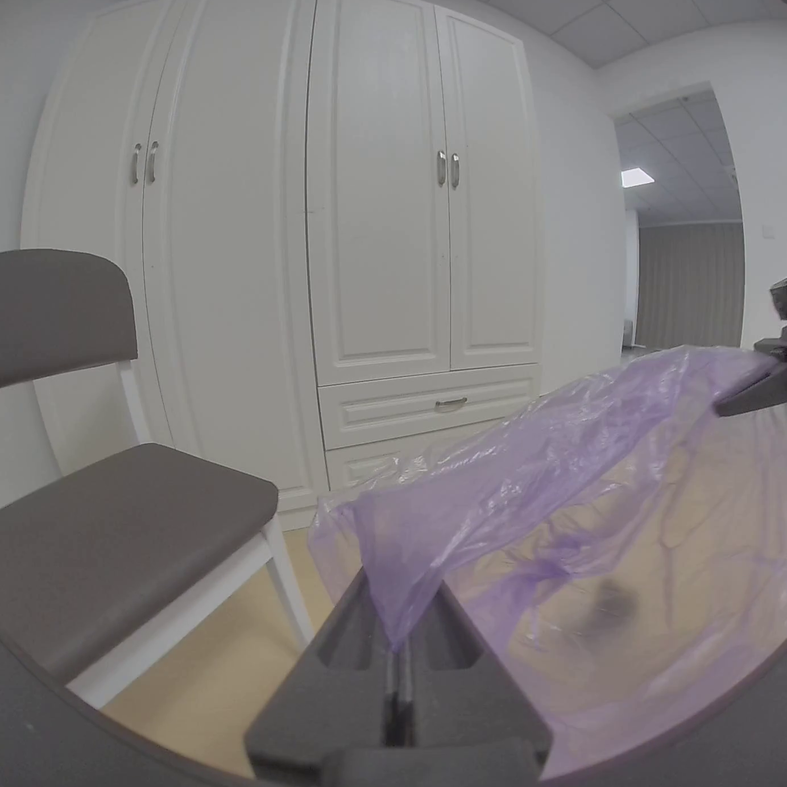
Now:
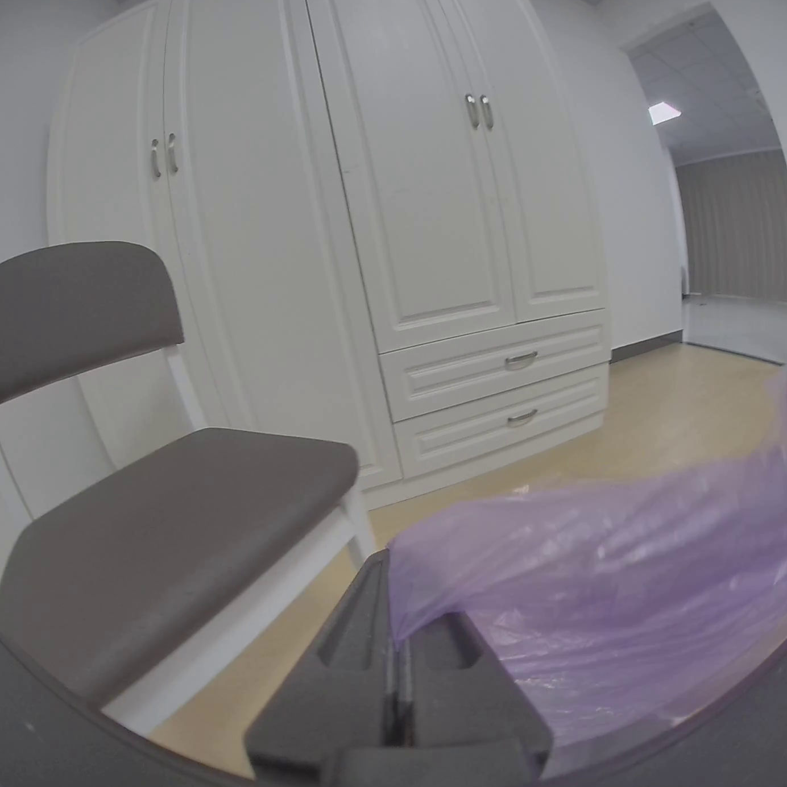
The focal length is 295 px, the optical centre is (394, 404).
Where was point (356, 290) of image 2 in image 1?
[304, 325]
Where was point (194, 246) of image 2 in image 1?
[158, 261]
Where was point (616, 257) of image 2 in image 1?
[562, 310]
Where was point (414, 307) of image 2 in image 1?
[356, 347]
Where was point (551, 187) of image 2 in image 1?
[501, 248]
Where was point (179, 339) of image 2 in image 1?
[133, 354]
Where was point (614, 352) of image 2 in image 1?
[549, 397]
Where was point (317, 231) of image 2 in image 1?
[276, 265]
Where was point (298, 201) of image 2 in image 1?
[263, 234]
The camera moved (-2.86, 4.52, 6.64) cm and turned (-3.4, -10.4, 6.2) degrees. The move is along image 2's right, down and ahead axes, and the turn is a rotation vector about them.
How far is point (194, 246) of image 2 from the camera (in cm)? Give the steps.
In image 1: (158, 261)
Lens distortion: too large to triangulate
Estimated depth ≈ 53.5 cm
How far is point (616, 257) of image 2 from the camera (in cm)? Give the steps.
In image 1: (562, 310)
Lens distortion: too large to triangulate
Estimated depth ≈ 138.2 cm
